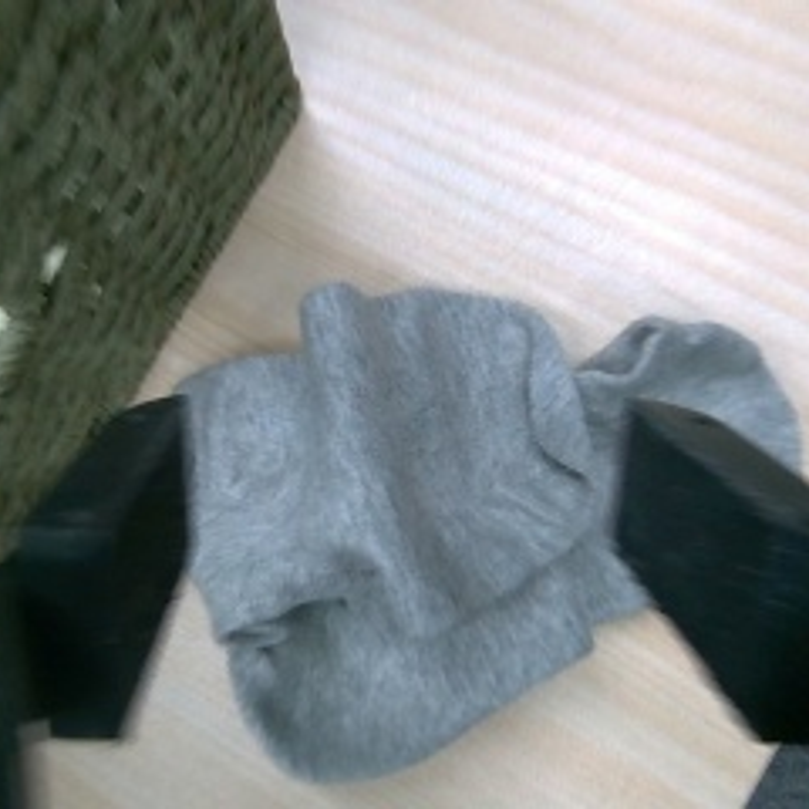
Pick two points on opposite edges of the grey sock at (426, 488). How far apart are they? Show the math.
True size ≈ 13.9 cm
Edge pixels: (213, 625), (681, 325)
Apparent size = sqrt((681 - 213)^2 + (625 - 325)^2) = 556 px
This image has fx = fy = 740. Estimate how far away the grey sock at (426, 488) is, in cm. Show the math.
Distance = focal length * true size / apparent size = 740 * 13.9 / 556 = 18.5 cm
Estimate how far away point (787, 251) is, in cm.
18.8
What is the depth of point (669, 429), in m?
0.089
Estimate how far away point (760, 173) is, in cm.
19.1
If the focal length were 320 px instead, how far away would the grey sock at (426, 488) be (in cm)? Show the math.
Distance = focal length * true size / apparent size = 320 * 13.9 / 556 = 8.0 cm
